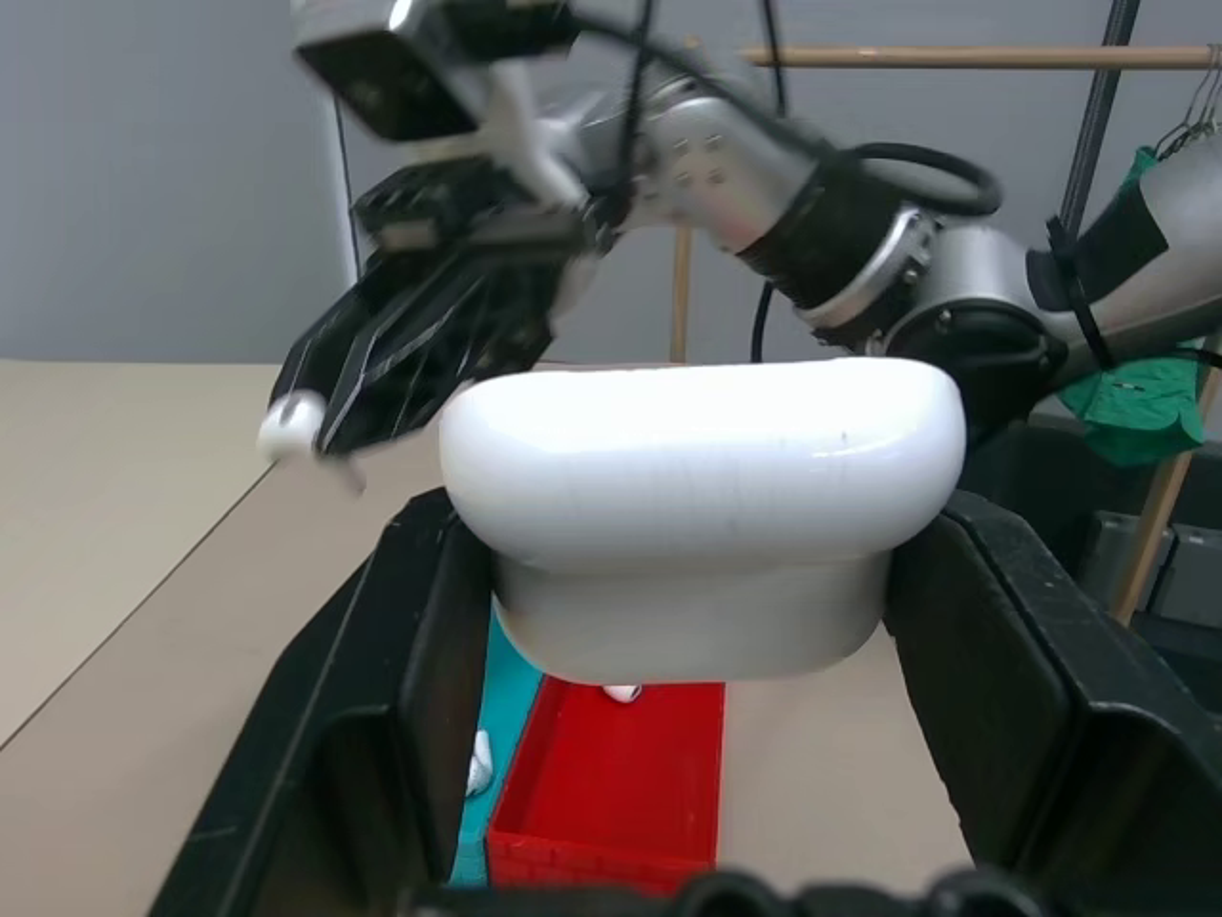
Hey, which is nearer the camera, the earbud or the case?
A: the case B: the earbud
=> A
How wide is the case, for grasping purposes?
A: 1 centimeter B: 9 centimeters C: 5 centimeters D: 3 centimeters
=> C
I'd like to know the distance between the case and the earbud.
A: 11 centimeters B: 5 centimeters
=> A
